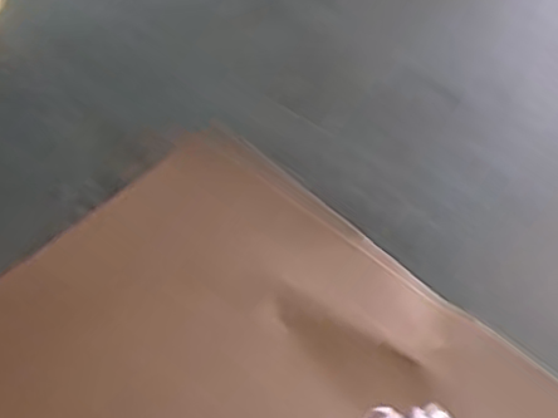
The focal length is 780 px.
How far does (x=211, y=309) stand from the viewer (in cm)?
70.9

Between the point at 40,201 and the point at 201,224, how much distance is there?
245 mm

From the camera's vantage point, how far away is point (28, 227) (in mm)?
828

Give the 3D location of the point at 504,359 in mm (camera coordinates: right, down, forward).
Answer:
(173, 115, 597)

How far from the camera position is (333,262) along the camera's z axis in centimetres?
67.2

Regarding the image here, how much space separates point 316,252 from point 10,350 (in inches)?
10.60

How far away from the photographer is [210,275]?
69.5cm

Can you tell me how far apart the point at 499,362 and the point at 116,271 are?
0.333 meters

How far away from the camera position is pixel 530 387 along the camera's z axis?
0.581 metres

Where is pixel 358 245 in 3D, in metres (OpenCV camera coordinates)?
(0.069, 0.031, 0.675)

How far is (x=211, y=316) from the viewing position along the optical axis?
70.8 centimetres

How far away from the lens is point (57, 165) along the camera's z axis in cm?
89.8

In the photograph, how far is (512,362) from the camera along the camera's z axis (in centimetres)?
59.1

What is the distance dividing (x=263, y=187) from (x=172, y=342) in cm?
16.4

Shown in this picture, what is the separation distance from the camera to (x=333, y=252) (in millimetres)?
672

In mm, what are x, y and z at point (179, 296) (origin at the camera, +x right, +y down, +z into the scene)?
(-90, 79, 710)
